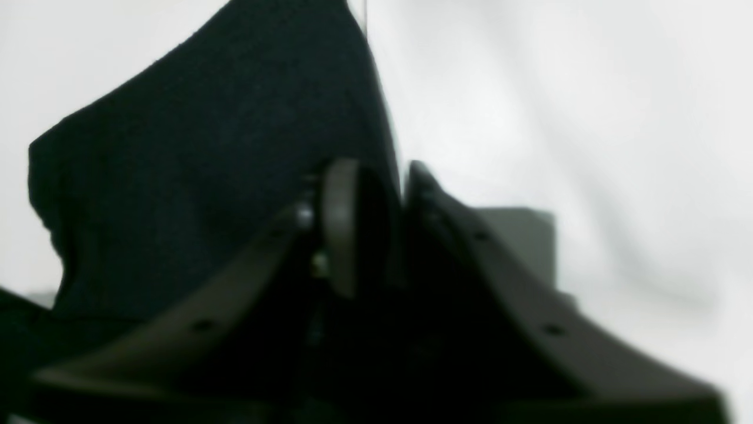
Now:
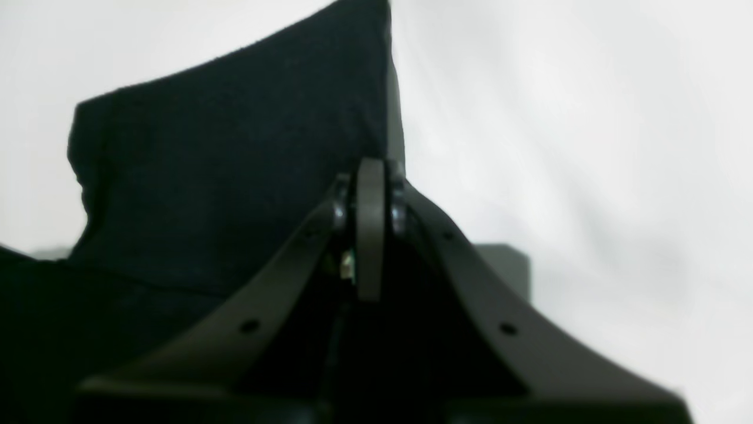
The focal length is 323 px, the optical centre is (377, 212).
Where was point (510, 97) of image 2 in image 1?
[518, 71]
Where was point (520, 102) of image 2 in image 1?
[530, 77]
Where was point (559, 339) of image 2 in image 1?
on the gripper
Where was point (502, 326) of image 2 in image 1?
on the gripper
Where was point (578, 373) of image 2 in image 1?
on the gripper
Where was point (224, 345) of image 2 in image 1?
on the gripper
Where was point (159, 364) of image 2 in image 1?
on the gripper
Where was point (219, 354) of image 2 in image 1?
on the gripper
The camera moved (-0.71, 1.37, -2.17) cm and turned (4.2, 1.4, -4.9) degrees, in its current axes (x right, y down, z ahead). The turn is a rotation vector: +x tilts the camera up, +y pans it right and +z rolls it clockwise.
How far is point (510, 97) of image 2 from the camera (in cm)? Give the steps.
Same point in image 1: (518, 71)
Lens distortion: small
Without the rotation = (518, 71) rotated by (-4.2, -1.4, 4.9) degrees = (515, 111)
Parallax in y = 111 − 97 = 14 px
Pixels from centre = 111 − 212 = -101 px
Depth = (focal length × move down − pixels from centre × move ahead) ÷ parallax = (323 × 1.37 − (-101) × (-2.17)) ÷ 14 = (442.51 − 219.17) ÷ 14 = 223.34 ÷ 14 = 16.0 cm
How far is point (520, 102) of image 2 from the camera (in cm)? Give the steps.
Same point in image 1: (530, 77)
Lens distortion: small
Without the rotation = (530, 77) rotated by (-4.2, -1.4, 4.9) degrees = (526, 118)
Parallax in y = 118 − 102 = 16 px
Pixels from centre = 118 − 212 = -94 px
Depth = (focal length × move down − pixels from centre × move ahead) ÷ parallax = (323 × 1.37 − (-94) × (-2.17)) ÷ 16 = (442.51 − 203.98) ÷ 16 = 238.53 ÷ 16 = 14.9 cm
